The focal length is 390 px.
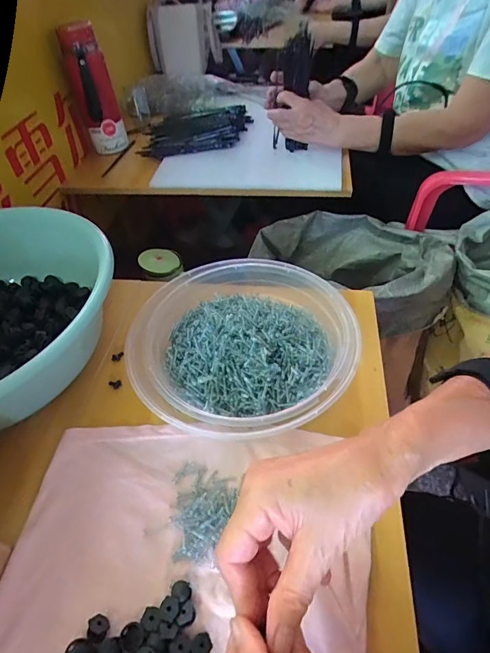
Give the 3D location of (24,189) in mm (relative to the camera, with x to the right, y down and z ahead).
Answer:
(-395, -245, 693)

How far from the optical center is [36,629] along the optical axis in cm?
26.8

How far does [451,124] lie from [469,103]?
0.04 m

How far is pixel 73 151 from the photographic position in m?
0.82

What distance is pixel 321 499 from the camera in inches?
8.35

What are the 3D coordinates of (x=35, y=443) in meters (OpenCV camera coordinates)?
(-0.201, 0.112, 0.370)

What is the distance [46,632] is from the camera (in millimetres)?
266

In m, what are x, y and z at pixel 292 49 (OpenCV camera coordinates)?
(0.085, -0.494, 0.688)

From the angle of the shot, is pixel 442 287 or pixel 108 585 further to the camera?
pixel 442 287

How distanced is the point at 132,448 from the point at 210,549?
0.373ft

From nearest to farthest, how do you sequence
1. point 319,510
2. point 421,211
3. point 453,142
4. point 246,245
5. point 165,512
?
point 319,510
point 165,512
point 453,142
point 421,211
point 246,245

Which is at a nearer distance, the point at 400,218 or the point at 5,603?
the point at 5,603

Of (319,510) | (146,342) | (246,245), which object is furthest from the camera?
(246,245)

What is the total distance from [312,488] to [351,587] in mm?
112

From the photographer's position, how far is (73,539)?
0.993 feet

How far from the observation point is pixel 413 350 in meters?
0.73

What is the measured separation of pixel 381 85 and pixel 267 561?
1.09 metres

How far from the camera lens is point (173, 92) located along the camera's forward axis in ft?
3.16

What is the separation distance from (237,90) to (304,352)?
35.22 inches

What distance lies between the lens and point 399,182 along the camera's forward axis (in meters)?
0.77

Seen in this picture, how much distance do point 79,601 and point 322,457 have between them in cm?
20.8

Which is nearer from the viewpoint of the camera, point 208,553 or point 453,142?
point 208,553

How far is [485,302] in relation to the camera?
2.139 feet
